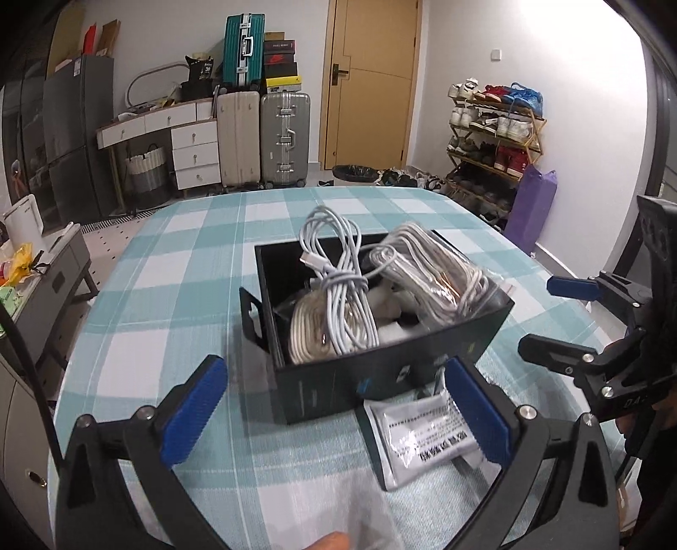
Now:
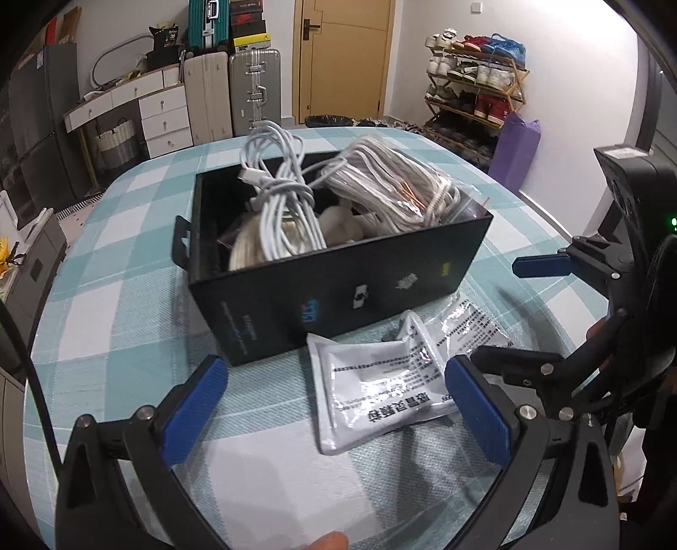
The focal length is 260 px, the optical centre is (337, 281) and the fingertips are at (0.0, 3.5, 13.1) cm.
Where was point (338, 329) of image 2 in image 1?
[386, 395]
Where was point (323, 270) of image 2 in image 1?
[382, 358]
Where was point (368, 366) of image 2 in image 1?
[415, 419]
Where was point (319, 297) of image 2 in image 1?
[373, 376]
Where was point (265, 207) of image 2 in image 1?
[329, 295]
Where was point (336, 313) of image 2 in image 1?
[384, 385]
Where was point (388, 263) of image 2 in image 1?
[427, 349]
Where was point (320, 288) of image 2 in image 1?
[374, 370]
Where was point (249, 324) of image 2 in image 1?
[314, 395]
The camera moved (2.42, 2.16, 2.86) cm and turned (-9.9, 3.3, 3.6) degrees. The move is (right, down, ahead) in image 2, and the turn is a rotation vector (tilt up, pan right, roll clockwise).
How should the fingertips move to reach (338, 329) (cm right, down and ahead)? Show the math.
In image 1: (386, 395)
Lens distortion: too large to triangulate
Estimated depth ≈ 15.7 cm
Right of the camera = (x − centre x) × depth ÷ focal length = (338 − 337) × 15.7 ÷ 260 = 0.1 cm
Down from the camera = (y − centre y) × depth ÷ focal length = (329 − 281) × 15.7 ÷ 260 = 2.9 cm
Offset = (right, down, depth) − fingertips = (0.1, 2.9, 15.7) − (0.0, 3.5, 13.1) = (0.1, -0.6, 2.6) cm
Between the fingers? no
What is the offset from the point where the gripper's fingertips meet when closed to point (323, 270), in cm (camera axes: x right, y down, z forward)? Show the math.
In image 1: (382, 358)
Lens distortion: small
Without the rotation = (382, 358) rotated by (9.9, -3.3, -3.6) degrees = (369, 308)
Shift in x = 369 − 323 = 46 px
Pixels from centre = 369 − 337 = 32 px
Depth = (focal length × move right − pixels from centre × move ahead) ÷ shift = (260 × 2.42 − 32 × 2.86) ÷ 46 = (629.2 − 91.52) ÷ 46 = 537.68 ÷ 46 = 11.7 cm
Right of the camera = (x − centre x) × depth ÷ focal length = (323 − 337) × 11.7 ÷ 260 = -0.6 cm
Down from the camera = (y − centre y) × depth ÷ focal length = (270 − 281) × 11.7 ÷ 260 = -0.5 cm
Offset = (right, down, depth) − fingertips = (-0.6, -0.5, 11.7) − (0.0, 3.5, 13.1) = (-0.6, -4.0, -1.4) cm
Between the fingers? no
